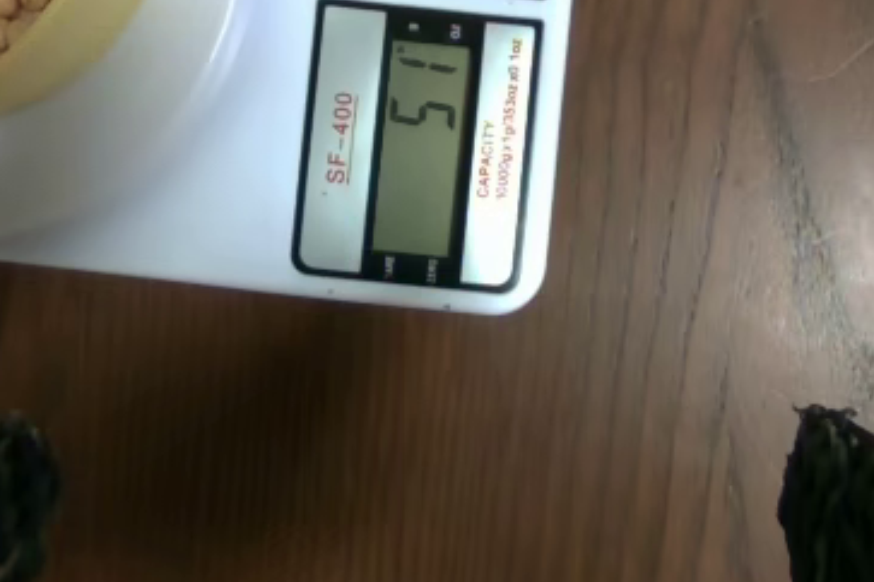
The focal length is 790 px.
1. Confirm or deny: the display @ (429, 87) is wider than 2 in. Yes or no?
No
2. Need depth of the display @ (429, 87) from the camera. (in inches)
Depth: 7.7 in.
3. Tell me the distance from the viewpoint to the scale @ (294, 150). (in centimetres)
Approximately 19.4 cm.
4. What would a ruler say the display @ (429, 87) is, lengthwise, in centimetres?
5.2 cm end to end.
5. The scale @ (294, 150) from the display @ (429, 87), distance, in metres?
Looks like 0.037 m.
